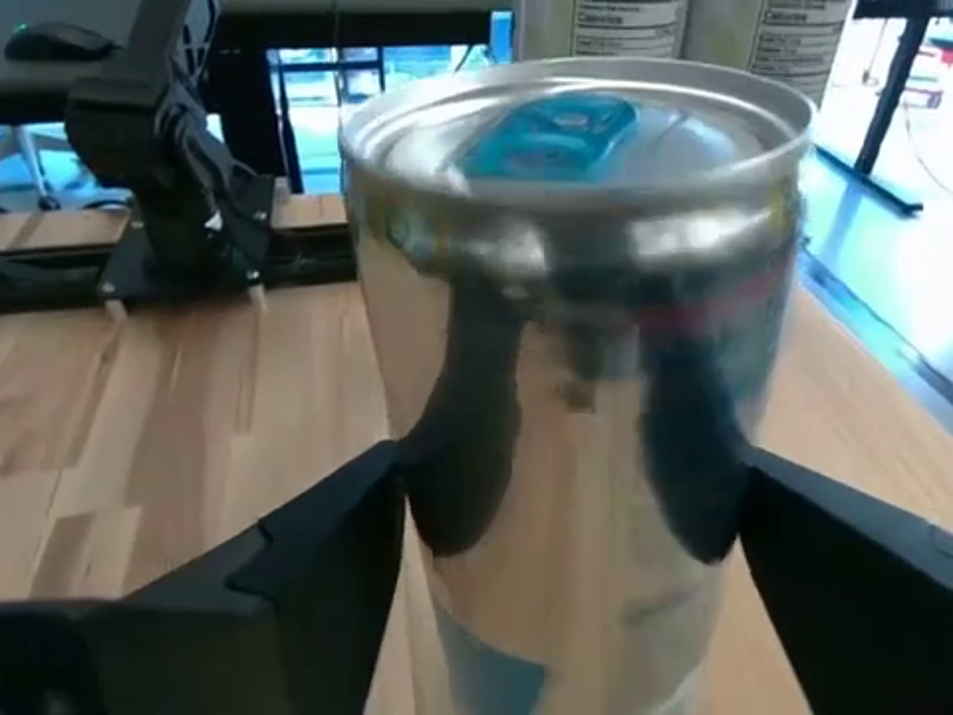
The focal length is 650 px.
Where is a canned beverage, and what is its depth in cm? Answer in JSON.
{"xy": [572, 187], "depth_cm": 6.2}
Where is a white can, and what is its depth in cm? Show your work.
Location: (588, 32)
Edge pixels: (517, 29), (683, 29)
Apparent span = 683 − 517 = 166 px
True span ≈ 5.2 cm
Depth = focal length × true span / apparent span = 650 × 5.2 / 166 = 20.4 cm
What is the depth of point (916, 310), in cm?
216.7
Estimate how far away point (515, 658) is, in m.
0.096
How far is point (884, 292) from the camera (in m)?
2.237
